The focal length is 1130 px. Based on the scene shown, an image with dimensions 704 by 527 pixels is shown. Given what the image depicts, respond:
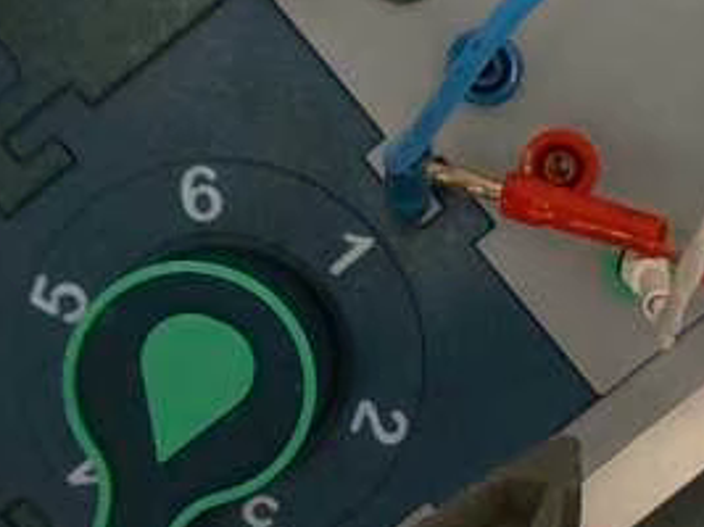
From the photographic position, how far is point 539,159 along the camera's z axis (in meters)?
0.202

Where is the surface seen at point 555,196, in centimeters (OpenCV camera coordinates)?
(3.6, -1.2, 19.4)

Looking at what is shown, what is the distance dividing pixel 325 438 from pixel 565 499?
0.346ft

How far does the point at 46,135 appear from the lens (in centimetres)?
21.8

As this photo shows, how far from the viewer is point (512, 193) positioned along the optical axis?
7.70 inches

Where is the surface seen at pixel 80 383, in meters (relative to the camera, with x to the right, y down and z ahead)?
(-0.043, 0.020, 0.201)

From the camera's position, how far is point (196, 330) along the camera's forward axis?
7.72 inches

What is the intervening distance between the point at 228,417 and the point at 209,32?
0.069 meters

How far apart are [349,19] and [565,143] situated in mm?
45

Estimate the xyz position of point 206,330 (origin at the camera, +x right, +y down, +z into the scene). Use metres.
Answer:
(-0.023, 0.011, 0.196)

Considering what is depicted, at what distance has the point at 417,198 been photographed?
20.1 cm

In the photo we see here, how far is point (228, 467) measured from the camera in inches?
7.78

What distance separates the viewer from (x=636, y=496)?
0.292m

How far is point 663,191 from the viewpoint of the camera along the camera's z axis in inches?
7.88

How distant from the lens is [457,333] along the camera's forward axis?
21.0cm
